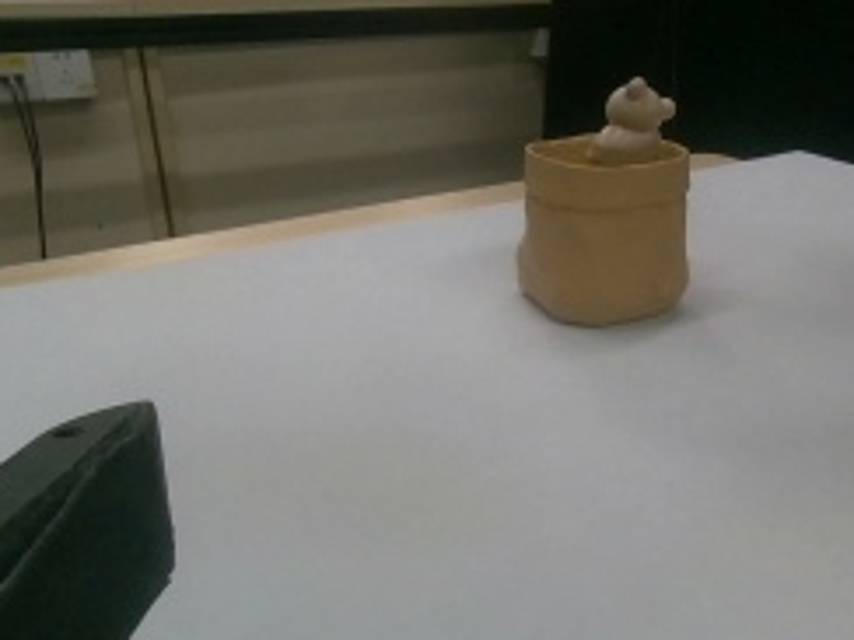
- Which image half, left or right, should the arm drop a lid in so it is on the other side from the pot @ (x=603, y=232)?
- left
- With the gripper at the image centre, which of its sides is more likely to bump the wall socket, right or left?
- left
- When the wall socket is dragged toward the photo's centre, which side of it leads, left or right?
- right
- Would someone who claims the pot @ (x=603, y=232) lies left of the image centre be mistaken?
- yes
